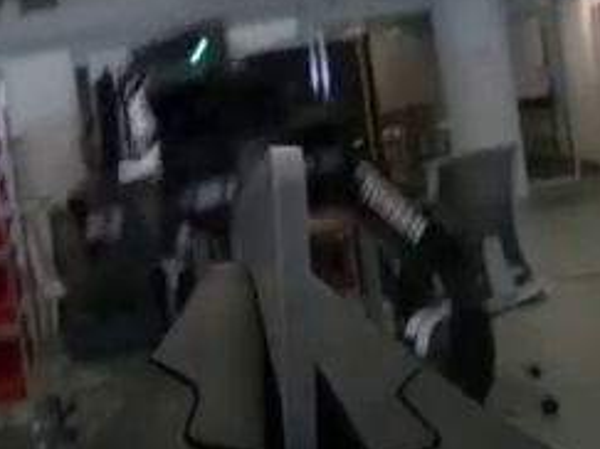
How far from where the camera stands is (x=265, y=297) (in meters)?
0.093

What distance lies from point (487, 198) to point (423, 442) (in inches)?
130.97

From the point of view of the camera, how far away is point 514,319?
174.45 inches

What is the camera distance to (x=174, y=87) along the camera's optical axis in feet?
1.682

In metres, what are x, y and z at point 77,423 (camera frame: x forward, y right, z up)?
(3.546, -1.000, -0.887)

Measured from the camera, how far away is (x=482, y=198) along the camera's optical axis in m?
3.300

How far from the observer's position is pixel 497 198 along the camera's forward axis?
333.5 centimetres

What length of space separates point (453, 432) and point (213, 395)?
0.063 feet

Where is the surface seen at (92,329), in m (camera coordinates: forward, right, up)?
(3.505, -0.927, -0.465)

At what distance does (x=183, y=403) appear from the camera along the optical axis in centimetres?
6.7

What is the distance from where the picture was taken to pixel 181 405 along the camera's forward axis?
0.218 feet

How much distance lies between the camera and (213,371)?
0.073m

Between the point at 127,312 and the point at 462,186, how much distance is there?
153.2cm

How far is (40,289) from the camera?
345.9 cm

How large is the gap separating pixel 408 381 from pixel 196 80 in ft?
1.506

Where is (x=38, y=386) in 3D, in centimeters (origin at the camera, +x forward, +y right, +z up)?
(338.8, -113.3, -69.8)
